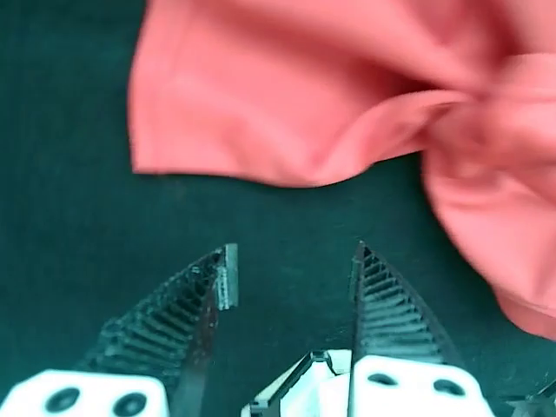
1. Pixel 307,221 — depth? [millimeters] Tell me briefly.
From the lens, pixel 307,221 is about 229 mm away.
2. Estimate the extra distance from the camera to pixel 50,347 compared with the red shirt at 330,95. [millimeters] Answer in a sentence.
The additional distance from the camera to pixel 50,347, beyond the red shirt at 330,95, is 55 mm.
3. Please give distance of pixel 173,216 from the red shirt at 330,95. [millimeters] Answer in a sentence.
The 3D distance between pixel 173,216 and the red shirt at 330,95 comes to 111 mm.
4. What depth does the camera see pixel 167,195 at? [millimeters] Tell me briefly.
Measured from the camera, pixel 167,195 is 224 mm away.
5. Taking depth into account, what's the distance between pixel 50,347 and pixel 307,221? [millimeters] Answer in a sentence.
A straight line from pixel 50,347 to pixel 307,221 would be 189 mm long.
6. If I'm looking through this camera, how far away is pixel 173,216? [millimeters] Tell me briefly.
The camera sees pixel 173,216 at a depth of 229 mm.
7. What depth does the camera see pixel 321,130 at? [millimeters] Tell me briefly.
Pixel 321,130 lies at roughly 212 mm from the camera.
